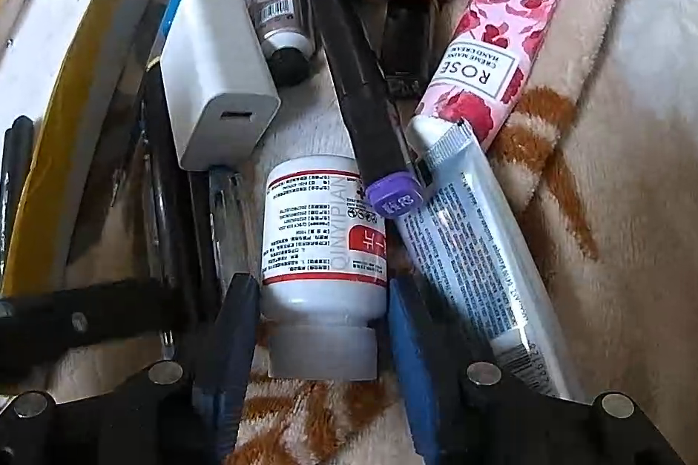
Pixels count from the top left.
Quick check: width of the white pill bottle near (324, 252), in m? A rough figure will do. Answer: 0.03 m
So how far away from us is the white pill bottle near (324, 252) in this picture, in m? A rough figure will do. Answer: 0.11 m
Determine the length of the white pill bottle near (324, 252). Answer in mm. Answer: 59 mm
